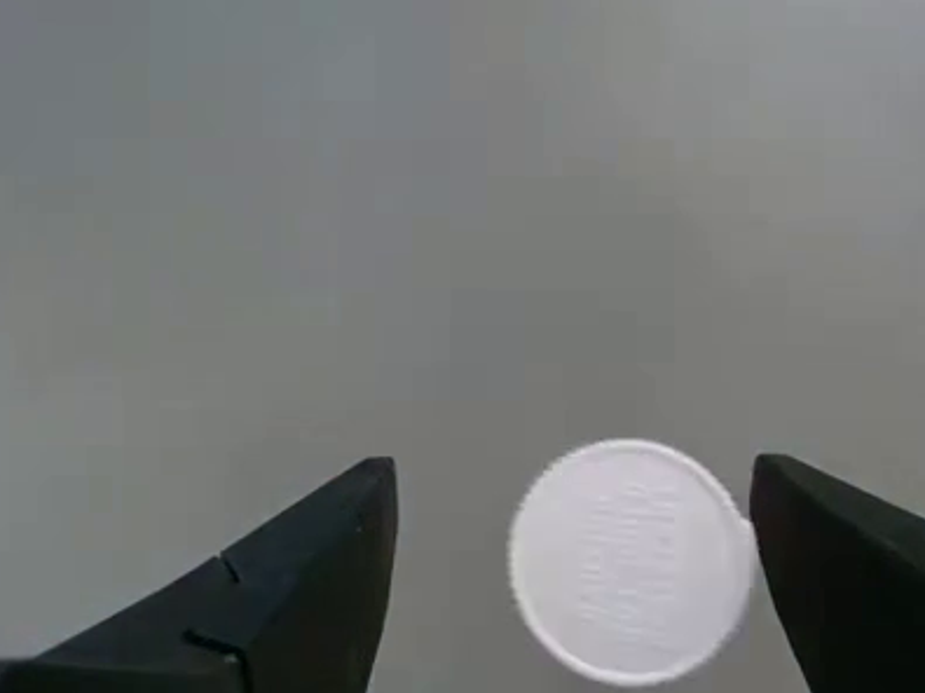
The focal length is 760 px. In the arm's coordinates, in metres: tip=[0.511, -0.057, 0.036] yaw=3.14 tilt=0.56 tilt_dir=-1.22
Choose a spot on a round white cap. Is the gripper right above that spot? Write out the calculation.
Round white cap: at (631, 563)
Where the gripper would land: (598, 500)
Error right in the picture ≈ 0.006 m
Error up in the picture ≈ -0.007 m
Picture right, in the arm's axes = (cos(yaw), sin(yaw)) = (cos(3.14), sin(3.14)) = (-1.000, 0.002)
Picture up, in the arm's axes = (-sin(yaw), cos(yaw)) = (-0.002, -1.000)
Move = error right × picture right + error up × picture up = 0.006 × (-1.000, 0.002) + (-0.007) × (-0.002, -1.000) = (-0.006, 0.007) m
Target = tip + move = (0.511, -0.057) + (-0.006, 0.007) = (0.505, -0.050) m
Distance to move = √((-0.006)² + 0.007²) = 0.009 m
Lined up (within 0.02 m)? 0.009 < 0.02, so yes
